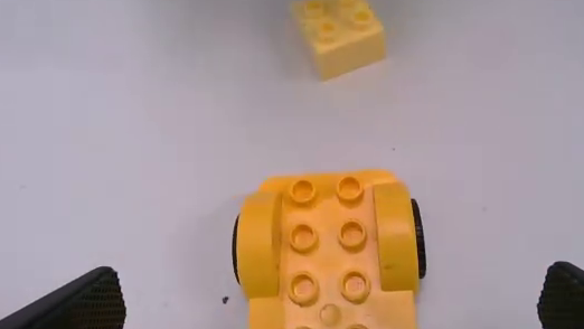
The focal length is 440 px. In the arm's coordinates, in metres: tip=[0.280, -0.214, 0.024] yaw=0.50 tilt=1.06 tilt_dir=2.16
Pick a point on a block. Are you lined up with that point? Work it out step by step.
Block: pixel (339, 26)
Going straight down, the gripper lands at: (356, 323)
Error right in the image ≈ -0.003 m
Error up in the image ≈ 0.122 m
Image right, in the arm's axes = (cos(yaw), sin(yaw)) = (cos(0.50), sin(0.50)) = (0.878, 0.479)
Image up, in the arm's axes = (-sin(yaw), cos(yaw)) = (-0.479, 0.878)
Move = error right * image right + error up * image up = -0.003 * (0.878, 0.479) + 0.122 * (-0.479, 0.878) = (-0.061, 0.106) m
Goal = tip + move = (0.280, -0.214) + (-0.061, 0.106) = (0.219, -0.108) m
Distance to move = sqrt((-0.061)^2 + 0.106^2) = 0.122 m
Lined up (within 0.02 m)? 0.122 >= 0.02, so no
